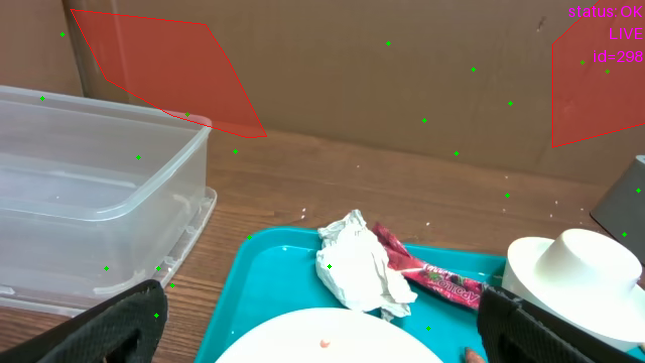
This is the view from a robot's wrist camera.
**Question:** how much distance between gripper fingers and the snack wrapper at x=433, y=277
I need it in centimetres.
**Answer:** 24 centimetres.

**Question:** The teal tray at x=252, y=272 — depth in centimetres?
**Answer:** 31 centimetres.

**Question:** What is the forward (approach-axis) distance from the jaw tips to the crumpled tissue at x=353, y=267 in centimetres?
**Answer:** 16 centimetres.

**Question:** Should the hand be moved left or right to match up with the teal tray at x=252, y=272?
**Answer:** Left.

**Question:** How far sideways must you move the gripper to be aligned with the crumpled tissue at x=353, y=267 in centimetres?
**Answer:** Right: 3 centimetres.

